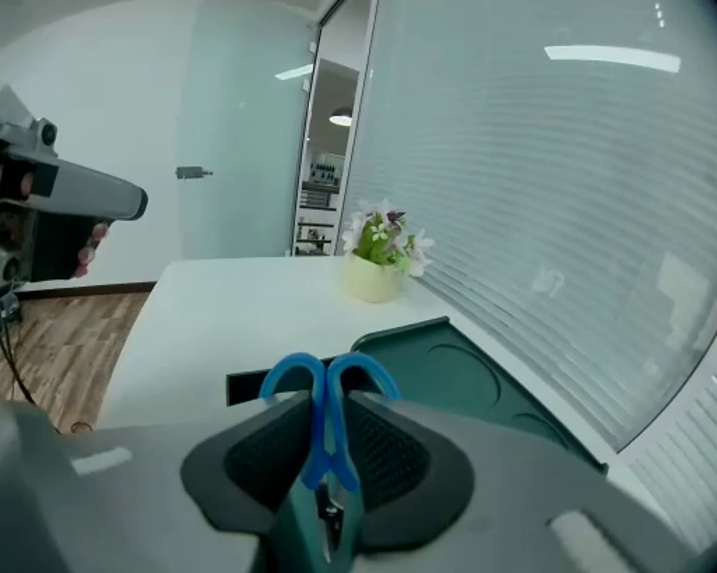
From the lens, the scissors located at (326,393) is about 100 millimeters away.
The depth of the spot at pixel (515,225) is 369 millimeters.
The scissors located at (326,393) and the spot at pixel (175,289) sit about 389 millimeters from each other.
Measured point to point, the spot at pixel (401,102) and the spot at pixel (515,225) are 534 millimeters apart.
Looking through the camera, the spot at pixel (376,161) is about 709 millimeters away.
